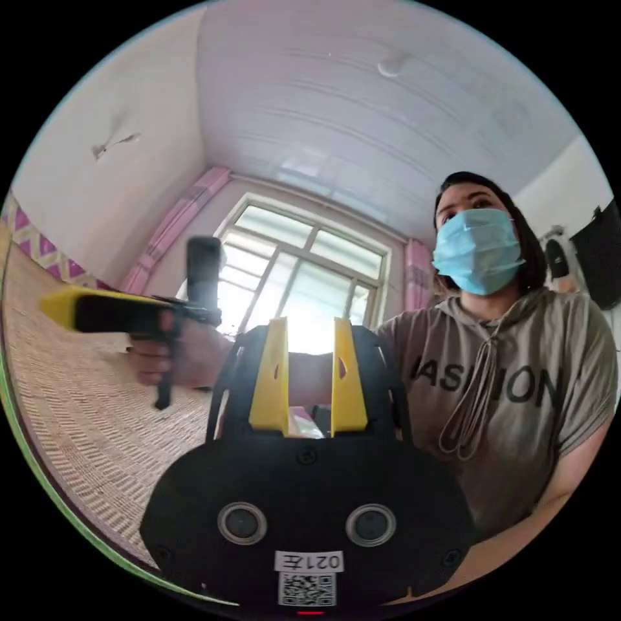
Which is nearer to us in this shot, the spot at pixel (385, 230) or the spot at pixel (173, 179)? Answer: the spot at pixel (173, 179)
Would the spot at pixel (311, 180) be farther from the viewpoint than the spot at pixel (396, 264)? Answer: no
If I drew a straight line from the spot at pixel (173, 179) to the spot at pixel (345, 192), how long would it be? A rough figure will do. Answer: roughly 2.4 m
So how far away from us is the spot at pixel (345, 192) in this picture? A rough figure will do. Answer: roughly 2.2 m
Depth to the spot at pixel (362, 270), please. A rough figure will do. Answer: roughly 2.6 m
Please give distance of the spot at pixel (396, 264) from the spot at pixel (362, 270). A rough figure will do. Answer: roughly 0.6 m
